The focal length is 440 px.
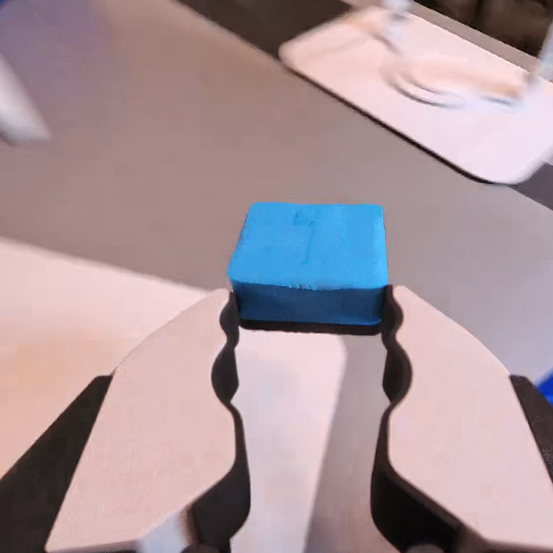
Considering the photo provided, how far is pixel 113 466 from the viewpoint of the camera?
0.072m

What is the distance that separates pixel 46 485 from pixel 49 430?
0.013m

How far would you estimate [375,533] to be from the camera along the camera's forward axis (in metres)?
0.165

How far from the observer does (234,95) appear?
0.358m

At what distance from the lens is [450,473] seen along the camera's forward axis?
6.6 centimetres

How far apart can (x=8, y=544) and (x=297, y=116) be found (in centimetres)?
32.9

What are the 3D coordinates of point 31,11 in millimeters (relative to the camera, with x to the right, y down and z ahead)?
(-203, -218, 418)

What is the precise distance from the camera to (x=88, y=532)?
62 mm

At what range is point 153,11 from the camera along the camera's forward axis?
43.2 cm

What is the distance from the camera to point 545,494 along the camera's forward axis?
0.201 ft

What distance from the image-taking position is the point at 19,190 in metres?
0.283

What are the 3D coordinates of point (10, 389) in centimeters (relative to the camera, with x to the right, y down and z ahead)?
(-11.7, 5.3, 20.2)

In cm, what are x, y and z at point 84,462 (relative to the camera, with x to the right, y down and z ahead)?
(-3.2, 3.2, 7.4)

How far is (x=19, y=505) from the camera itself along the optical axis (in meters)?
0.067
